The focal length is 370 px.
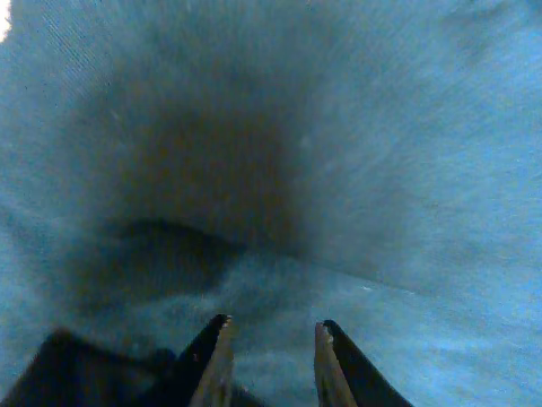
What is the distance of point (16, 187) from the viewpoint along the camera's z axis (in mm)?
121

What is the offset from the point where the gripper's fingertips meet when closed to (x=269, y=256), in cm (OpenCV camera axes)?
(-0.1, -1.6, 3.0)

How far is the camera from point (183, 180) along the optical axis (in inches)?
4.75

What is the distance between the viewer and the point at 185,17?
113 millimetres

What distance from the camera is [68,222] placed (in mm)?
123

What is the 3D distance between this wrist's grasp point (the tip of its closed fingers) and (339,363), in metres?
0.031

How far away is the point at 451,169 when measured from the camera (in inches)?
4.72

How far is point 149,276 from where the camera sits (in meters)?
0.126

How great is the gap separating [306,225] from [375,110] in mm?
43

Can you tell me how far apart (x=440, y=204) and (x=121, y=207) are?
10.7cm

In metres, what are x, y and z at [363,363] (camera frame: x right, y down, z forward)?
(0.017, 0.030, 0.068)

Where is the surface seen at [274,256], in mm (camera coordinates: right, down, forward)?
(1, 18, 125)

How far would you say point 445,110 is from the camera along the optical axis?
0.117 m

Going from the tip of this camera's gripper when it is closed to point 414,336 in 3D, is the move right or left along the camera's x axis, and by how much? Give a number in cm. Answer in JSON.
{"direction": "right", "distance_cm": 5.1}

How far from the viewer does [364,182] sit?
0.396 feet

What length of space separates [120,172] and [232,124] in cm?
4.0

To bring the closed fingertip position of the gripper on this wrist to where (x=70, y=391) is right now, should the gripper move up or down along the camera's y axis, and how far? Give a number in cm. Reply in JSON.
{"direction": "down", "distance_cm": 3.3}

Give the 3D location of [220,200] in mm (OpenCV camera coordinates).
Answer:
(-17, -1, 122)

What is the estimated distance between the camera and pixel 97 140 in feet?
0.390

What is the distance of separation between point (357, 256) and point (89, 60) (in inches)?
4.21
